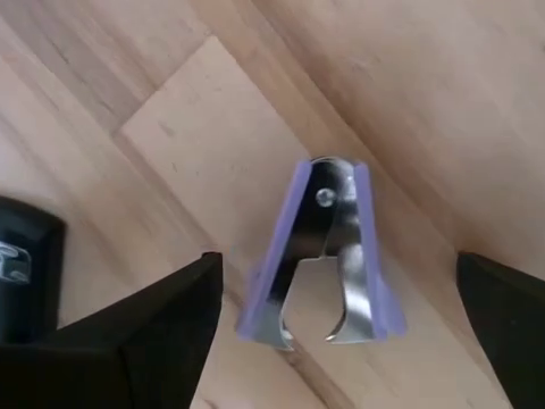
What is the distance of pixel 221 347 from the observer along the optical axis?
133 millimetres

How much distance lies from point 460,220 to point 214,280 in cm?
7.1

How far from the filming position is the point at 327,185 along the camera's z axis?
0.096m

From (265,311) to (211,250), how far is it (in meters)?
0.030

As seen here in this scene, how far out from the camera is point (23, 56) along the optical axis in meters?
0.119

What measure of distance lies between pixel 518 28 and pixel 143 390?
0.115 meters

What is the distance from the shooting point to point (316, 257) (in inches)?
3.92

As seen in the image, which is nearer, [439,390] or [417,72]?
[417,72]

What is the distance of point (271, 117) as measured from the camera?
10.6 centimetres

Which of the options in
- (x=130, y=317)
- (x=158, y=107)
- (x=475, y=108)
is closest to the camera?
(x=130, y=317)

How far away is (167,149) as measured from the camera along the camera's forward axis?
117mm

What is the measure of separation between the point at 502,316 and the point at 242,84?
0.296 feet

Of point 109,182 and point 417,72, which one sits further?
point 109,182

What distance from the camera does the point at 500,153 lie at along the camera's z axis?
0.093 metres

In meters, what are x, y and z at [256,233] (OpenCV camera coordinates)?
(-0.005, 0.009, 0.118)

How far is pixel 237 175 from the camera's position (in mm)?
114

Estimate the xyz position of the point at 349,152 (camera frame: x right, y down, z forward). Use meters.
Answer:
(0.022, -0.015, 0.103)

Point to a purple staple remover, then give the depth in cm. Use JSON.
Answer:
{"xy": [326, 251], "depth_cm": 9.9}
